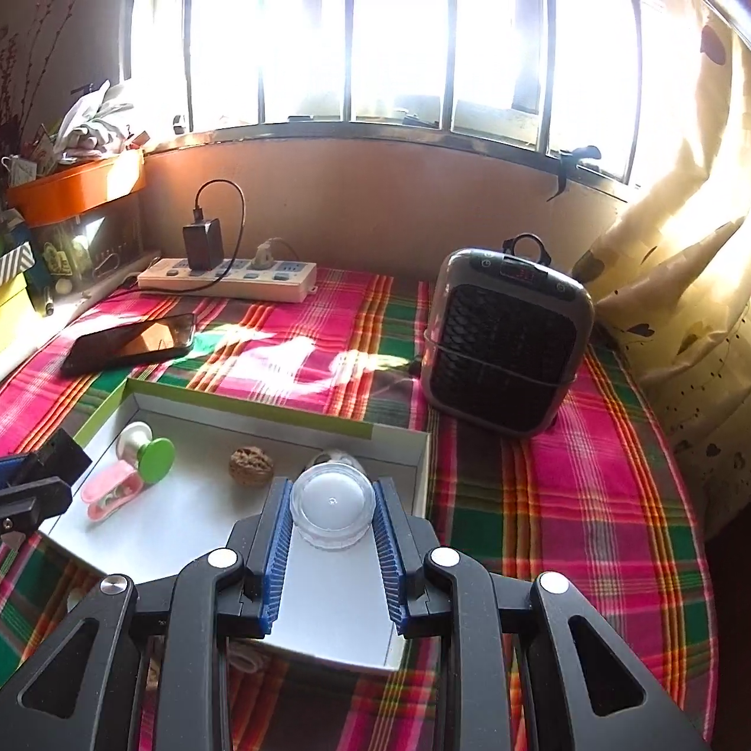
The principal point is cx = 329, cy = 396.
**Question:** Locate the walnut in 3D relative to the camera. Output x, y, z in millimetres, where the axes are x forward, y left, z up.
**Answer:** (220, 49, -42)

